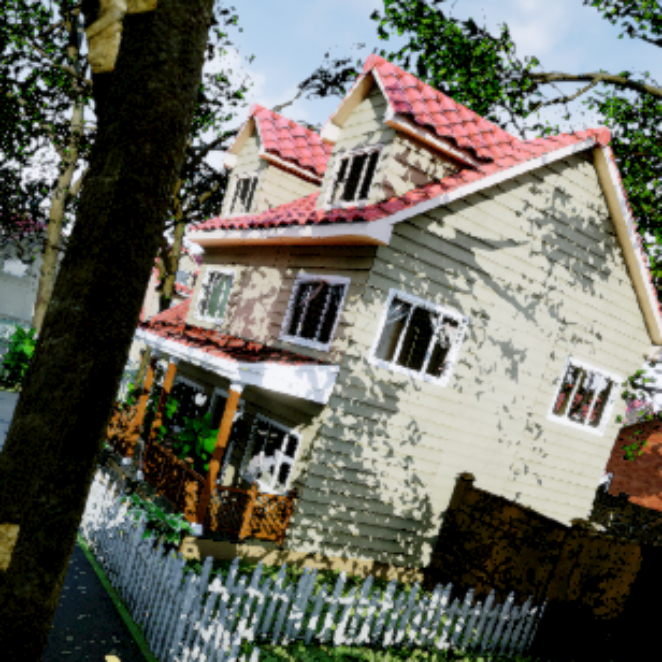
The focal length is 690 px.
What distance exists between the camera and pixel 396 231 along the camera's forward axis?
12737mm

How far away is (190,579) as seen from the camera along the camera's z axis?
800 centimetres

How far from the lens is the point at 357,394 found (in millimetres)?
12716

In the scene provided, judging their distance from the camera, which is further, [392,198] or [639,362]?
[639,362]

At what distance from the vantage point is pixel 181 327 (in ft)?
56.4

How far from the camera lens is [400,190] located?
13.3 m

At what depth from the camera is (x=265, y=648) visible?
8.57 meters

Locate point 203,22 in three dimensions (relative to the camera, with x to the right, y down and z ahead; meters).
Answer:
(-0.67, -1.52, 3.75)

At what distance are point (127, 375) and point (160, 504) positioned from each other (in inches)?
1281

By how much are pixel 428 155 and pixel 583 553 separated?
756cm

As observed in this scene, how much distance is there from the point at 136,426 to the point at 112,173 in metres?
12.5

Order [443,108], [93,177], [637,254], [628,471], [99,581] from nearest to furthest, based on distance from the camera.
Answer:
[93,177]
[99,581]
[443,108]
[637,254]
[628,471]

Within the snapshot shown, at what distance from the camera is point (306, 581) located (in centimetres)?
893

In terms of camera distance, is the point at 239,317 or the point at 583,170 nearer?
the point at 583,170

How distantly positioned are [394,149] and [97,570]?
8801 millimetres

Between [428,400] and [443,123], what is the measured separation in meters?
5.02

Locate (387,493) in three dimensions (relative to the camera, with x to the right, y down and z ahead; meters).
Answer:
(1.09, 3.23, 13.37)

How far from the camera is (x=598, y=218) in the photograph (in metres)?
15.4

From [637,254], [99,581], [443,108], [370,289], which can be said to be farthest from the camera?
[637,254]

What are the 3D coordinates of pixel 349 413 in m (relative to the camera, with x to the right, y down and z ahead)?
(0.30, 1.57, 12.67)

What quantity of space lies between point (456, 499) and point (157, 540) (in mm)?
6197

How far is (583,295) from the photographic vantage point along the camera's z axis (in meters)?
15.5
